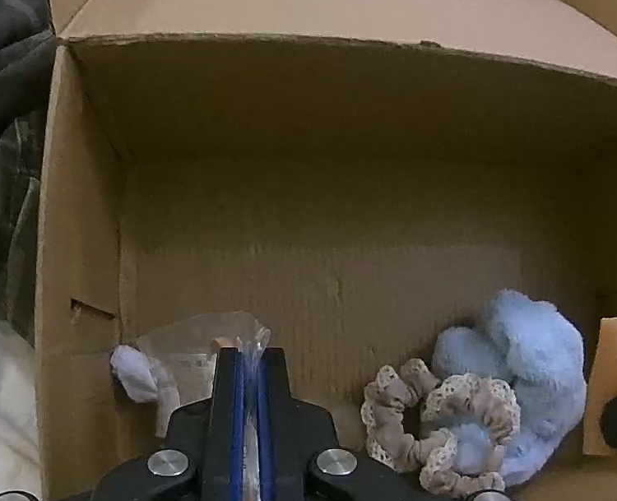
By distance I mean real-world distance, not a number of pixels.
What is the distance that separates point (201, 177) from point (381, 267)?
0.100 metres

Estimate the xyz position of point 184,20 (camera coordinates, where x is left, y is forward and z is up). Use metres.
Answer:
(0.041, 0.155, 0.078)

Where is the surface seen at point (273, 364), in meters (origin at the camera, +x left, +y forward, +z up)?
(0.008, 0.116, -0.027)

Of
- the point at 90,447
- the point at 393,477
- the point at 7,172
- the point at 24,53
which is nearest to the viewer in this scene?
the point at 393,477

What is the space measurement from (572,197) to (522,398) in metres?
0.139

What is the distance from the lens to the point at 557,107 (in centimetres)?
20.2

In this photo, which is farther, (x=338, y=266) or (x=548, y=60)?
(x=338, y=266)

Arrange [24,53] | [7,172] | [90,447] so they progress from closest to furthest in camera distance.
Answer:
[90,447]
[7,172]
[24,53]

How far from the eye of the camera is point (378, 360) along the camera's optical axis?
0.242 m

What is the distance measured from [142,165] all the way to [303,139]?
0.081 m

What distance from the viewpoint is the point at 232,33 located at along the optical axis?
150mm

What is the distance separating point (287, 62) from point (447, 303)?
150 mm

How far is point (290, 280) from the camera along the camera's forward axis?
0.243 meters

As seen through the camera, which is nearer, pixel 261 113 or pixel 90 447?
pixel 90 447

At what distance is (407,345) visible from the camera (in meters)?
0.246

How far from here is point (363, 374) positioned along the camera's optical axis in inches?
9.42

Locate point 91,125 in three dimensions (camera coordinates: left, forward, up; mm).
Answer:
(81, 174, 47)

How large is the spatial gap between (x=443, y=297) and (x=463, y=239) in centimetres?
3.4

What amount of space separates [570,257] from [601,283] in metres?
0.026

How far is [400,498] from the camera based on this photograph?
0.073m

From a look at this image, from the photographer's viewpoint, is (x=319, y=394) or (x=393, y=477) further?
(x=319, y=394)

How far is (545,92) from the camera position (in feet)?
0.625

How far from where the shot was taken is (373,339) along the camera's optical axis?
9.60 inches
